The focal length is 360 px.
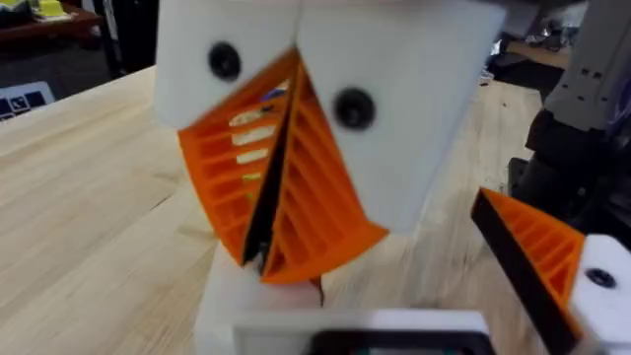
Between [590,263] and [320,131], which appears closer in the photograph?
[320,131]

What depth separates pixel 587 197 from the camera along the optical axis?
0.398 meters

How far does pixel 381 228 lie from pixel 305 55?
58 millimetres

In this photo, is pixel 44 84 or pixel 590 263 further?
pixel 44 84

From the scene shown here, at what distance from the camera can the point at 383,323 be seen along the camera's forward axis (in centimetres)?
9.1

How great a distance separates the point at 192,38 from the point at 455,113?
0.082m

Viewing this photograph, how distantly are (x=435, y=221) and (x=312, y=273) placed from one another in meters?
0.323

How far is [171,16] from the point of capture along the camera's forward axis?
4.41 inches

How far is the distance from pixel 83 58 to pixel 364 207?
3.587 meters

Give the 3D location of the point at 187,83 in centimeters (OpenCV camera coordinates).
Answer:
(-4.2, -3.3, 12.2)

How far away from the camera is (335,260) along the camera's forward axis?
13.4 cm

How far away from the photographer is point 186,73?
121 millimetres

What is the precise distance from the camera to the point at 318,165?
0.125m

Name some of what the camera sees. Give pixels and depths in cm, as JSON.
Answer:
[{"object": "empty holder", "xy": [237, 296], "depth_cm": 11.6}]

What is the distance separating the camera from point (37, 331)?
0.279 metres

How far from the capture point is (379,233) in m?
0.118

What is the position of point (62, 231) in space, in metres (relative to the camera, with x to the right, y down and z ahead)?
(-0.252, 0.050, 0.361)
